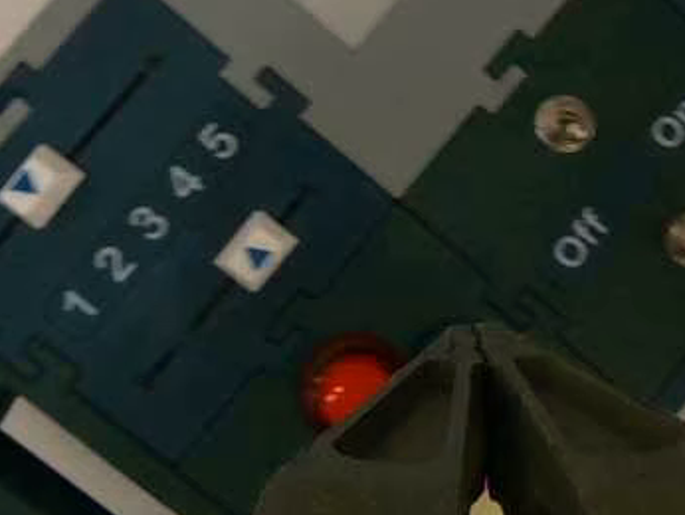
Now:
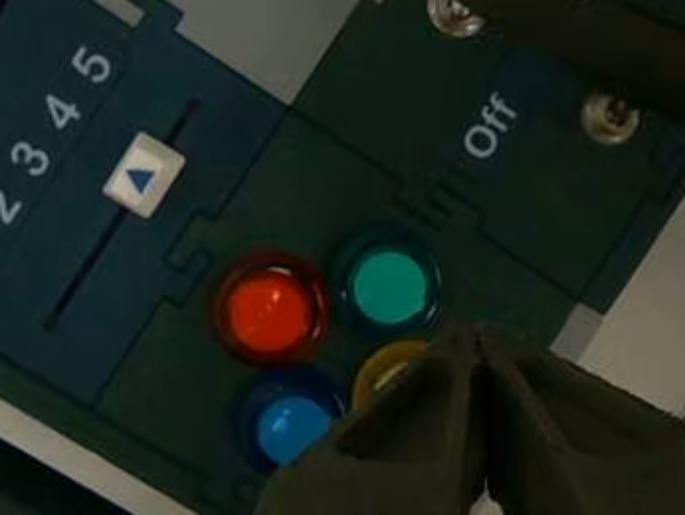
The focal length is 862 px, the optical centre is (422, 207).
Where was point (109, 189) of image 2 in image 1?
[223, 261]
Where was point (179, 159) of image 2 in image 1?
[292, 240]
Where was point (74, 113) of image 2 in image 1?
[197, 185]
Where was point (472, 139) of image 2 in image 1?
[562, 249]
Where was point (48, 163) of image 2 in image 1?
[165, 229]
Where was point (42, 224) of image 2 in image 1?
[152, 286]
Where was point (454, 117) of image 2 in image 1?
[548, 227]
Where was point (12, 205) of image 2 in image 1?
[127, 265]
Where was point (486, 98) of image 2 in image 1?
[579, 212]
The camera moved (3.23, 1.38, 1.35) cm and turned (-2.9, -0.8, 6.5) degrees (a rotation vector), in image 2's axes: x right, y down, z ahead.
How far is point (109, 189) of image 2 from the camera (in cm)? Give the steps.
In image 1: (223, 261)
Lens distortion: small
Corrected for the turn = (223, 261) rotated by (2.9, 0.8, -6.5) degrees = (241, 239)
Disparity in x = 241 − 109 = 132 px
Pixels from centre = 241 − 422 = -181 px
Depth = (focal length × move right − pixels from centre × move ahead) / disparity = (862 × 3.23 − (-181) × 1.35) / 132 = (2784.26 − (-244.35)) / 132 = 3028.61 / 132 = 22.9 cm
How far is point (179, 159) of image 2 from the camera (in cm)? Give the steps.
In image 1: (292, 240)
Lens distortion: small
Corrected for the turn = (292, 240) rotated by (2.9, 0.8, -6.5) degrees = (306, 210)
Disparity in x = 306 − 179 = 127 px
Pixels from centre = 306 − 422 = -116 px
Depth = (focal length × move right − pixels from centre × move ahead) / disparity = (862 × 3.23 − (-116) × 1.35) / 127 = (2784.26 − (-156.6)) / 127 = 2940.86 / 127 = 23.2 cm
